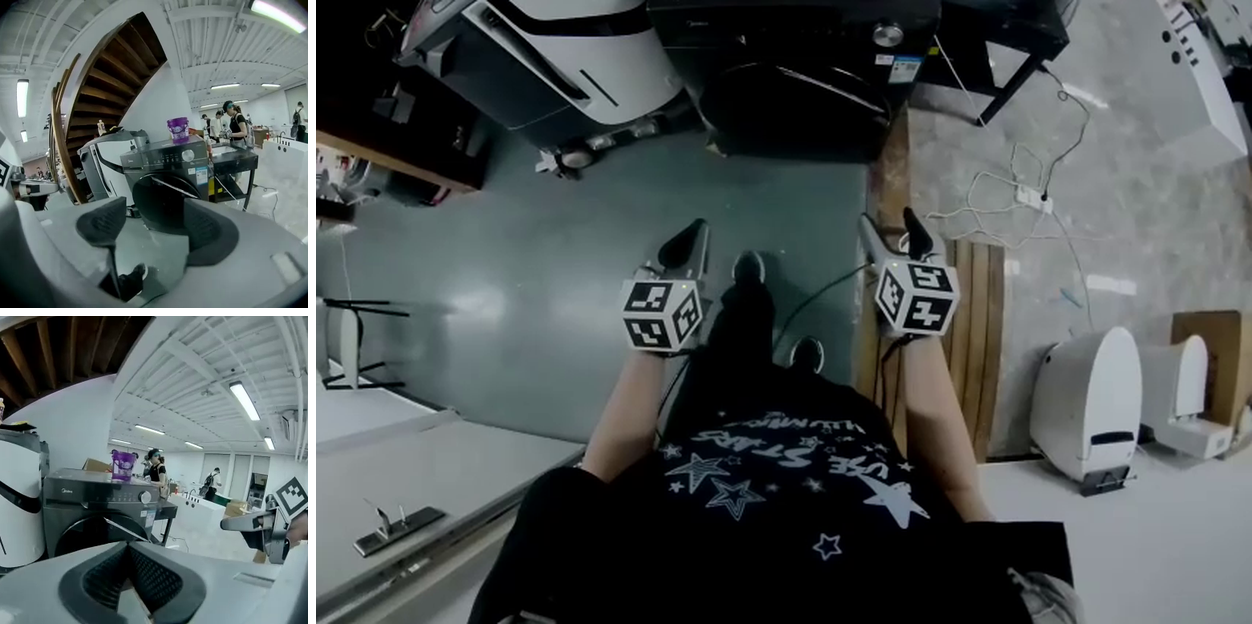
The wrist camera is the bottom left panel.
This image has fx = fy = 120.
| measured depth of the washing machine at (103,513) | 0.50 meters |
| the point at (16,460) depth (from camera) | 0.37 meters |
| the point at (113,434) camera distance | 5.17 meters |
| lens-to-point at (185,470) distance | 6.47 meters |
